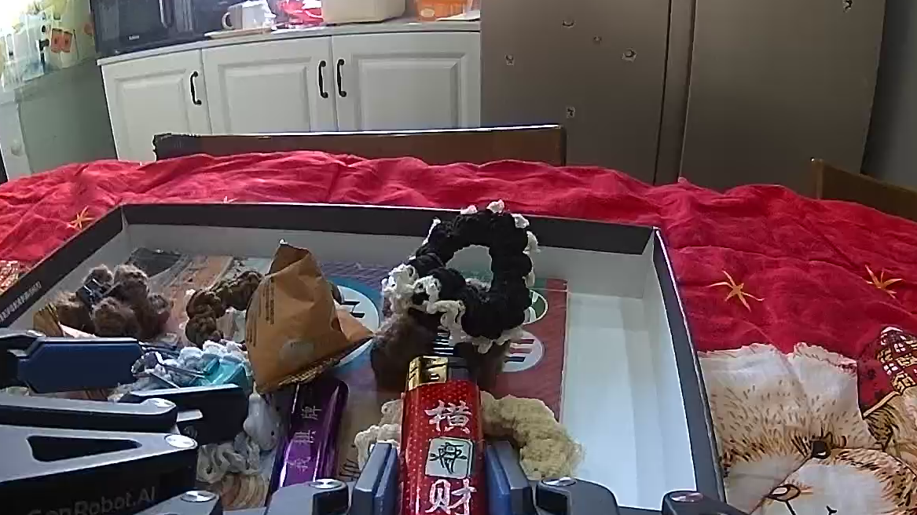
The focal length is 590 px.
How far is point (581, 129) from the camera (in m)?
1.198
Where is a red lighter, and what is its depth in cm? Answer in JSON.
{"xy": [445, 461], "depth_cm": 13.5}
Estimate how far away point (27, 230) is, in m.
0.394
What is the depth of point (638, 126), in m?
1.164
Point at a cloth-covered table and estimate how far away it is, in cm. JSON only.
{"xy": [801, 261], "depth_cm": 32.2}
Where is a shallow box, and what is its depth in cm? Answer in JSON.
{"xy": [678, 324], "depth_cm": 21.4}
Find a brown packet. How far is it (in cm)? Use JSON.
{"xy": [297, 320], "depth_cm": 19.9}
